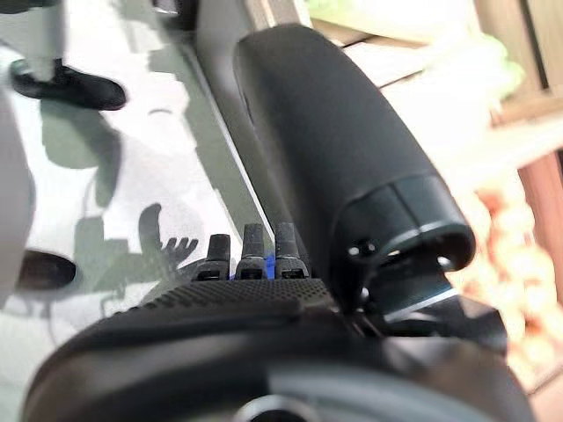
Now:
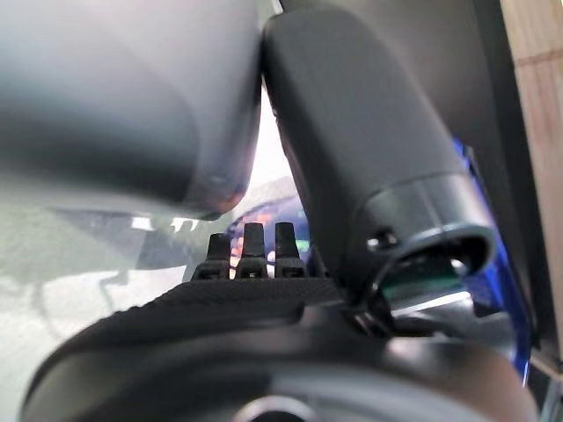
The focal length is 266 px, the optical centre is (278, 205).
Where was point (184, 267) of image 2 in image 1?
hidden
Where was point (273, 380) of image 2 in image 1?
on the gripper
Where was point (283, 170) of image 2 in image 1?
hidden
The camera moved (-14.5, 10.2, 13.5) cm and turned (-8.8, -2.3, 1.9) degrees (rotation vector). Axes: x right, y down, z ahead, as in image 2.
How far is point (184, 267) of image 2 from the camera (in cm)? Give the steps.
Match in image 1: hidden, so can't triangulate
Depth by eye: about 43.9 cm
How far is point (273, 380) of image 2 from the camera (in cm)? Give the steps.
Match in image 1: it moves with the camera, so can't triangulate
Depth by eye: about 4.3 cm
